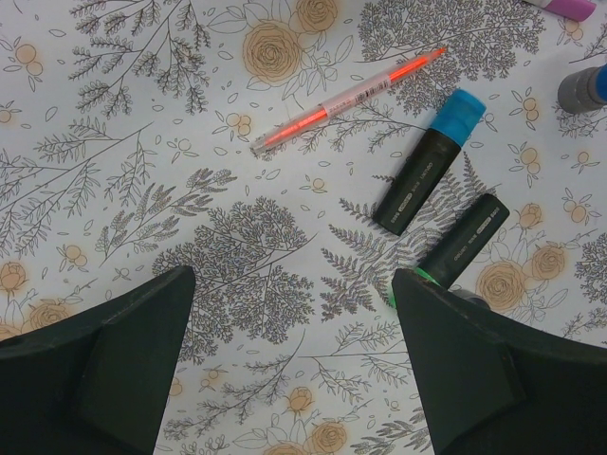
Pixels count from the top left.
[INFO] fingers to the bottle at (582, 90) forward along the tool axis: 15.1 centimetres
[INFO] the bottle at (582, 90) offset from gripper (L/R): 19.4 centimetres right
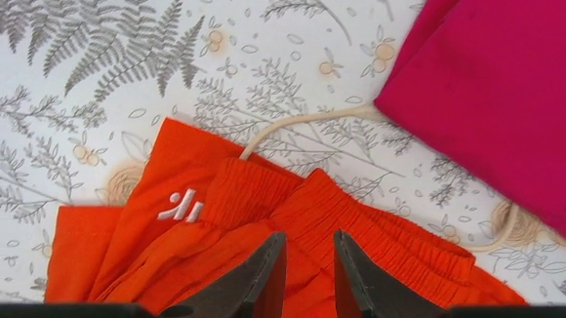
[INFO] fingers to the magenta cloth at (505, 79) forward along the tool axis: 13.2 centimetres
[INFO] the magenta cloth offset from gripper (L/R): 12.6 centimetres right
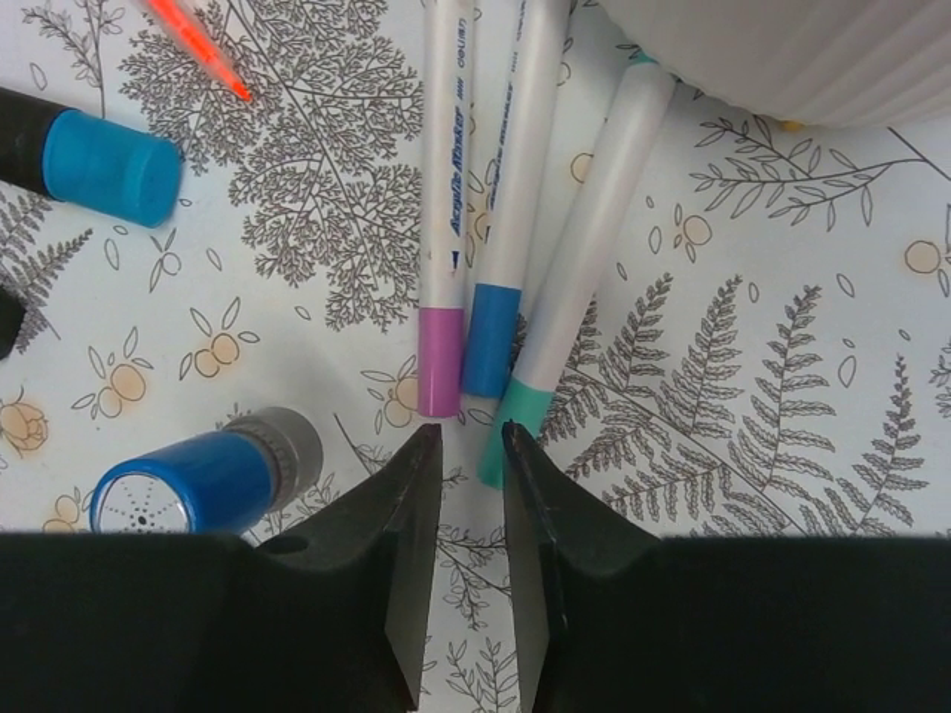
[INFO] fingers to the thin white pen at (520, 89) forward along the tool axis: 7.3 centimetres
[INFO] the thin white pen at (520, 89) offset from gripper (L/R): 1.3 centimetres right
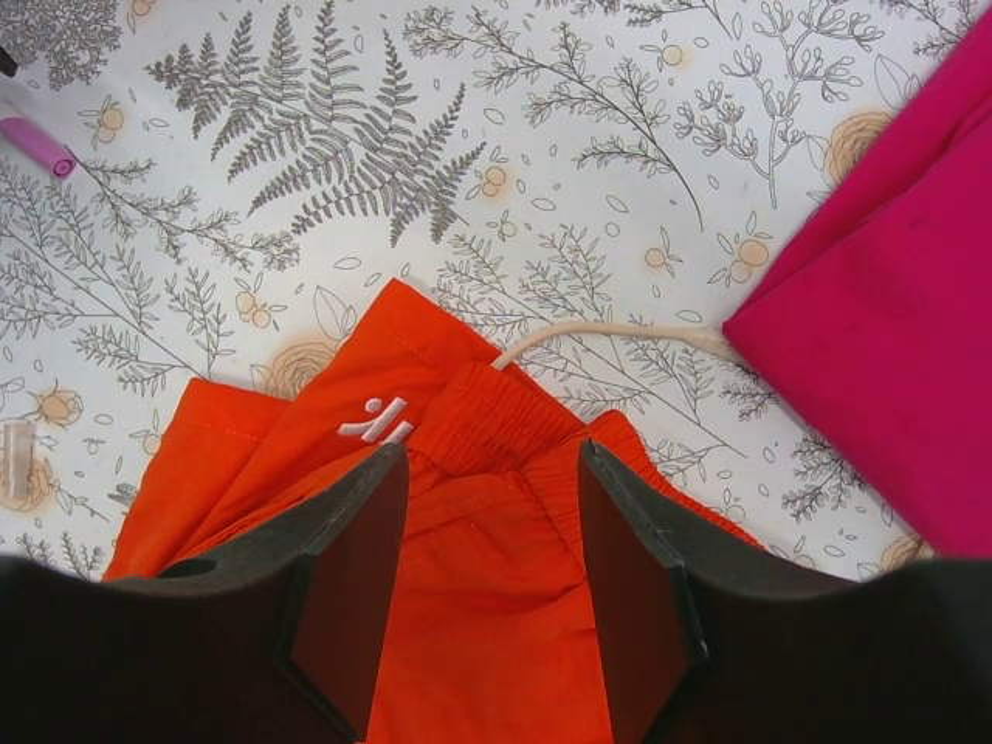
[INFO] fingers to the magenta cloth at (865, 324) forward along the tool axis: 9.0 centimetres
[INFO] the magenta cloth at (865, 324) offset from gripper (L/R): 14.7 centimetres right
